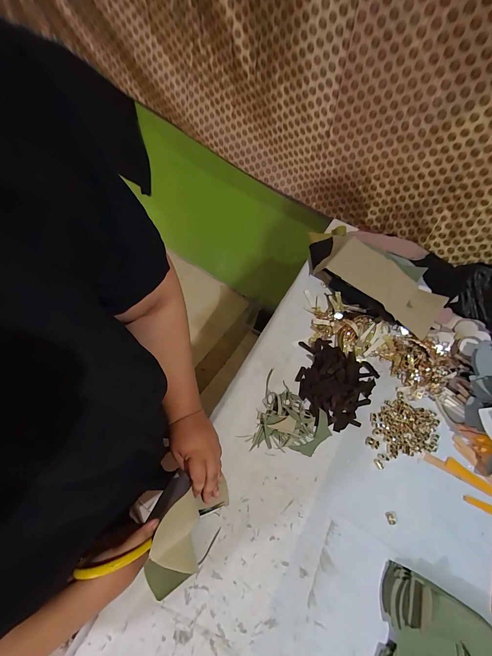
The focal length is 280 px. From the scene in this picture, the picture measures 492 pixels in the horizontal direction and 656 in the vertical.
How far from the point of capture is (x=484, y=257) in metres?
0.725

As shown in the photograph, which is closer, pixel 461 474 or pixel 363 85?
pixel 461 474

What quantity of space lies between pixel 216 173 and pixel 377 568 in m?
1.151

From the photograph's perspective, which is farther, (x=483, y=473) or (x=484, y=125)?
(x=484, y=125)

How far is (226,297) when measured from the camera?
5.027ft

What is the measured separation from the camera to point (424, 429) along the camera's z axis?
52.6 cm

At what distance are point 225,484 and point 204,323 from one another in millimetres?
1086

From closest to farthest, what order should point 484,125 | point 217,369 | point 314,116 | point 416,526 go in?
point 416,526 → point 484,125 → point 314,116 → point 217,369

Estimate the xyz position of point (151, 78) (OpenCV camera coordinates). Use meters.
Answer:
(-0.290, -0.742, 0.858)

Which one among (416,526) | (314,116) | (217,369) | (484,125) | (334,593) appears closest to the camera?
(334,593)

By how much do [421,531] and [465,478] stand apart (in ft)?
0.422

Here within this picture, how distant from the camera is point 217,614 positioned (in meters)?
0.382

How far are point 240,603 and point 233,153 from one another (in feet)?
3.521

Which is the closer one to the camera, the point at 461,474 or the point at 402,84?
the point at 461,474

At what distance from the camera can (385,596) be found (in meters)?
0.405

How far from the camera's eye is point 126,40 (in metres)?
0.831

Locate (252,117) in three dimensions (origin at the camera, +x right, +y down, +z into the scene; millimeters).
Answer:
(12, -573, 797)

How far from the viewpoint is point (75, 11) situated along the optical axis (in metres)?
0.862

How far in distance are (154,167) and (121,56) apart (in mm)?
358

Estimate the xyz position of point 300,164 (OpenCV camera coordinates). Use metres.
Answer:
(0.146, -0.448, 0.807)

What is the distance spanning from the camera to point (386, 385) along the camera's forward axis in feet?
1.850

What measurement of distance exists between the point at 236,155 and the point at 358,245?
51.1 cm

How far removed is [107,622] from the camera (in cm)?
36.2
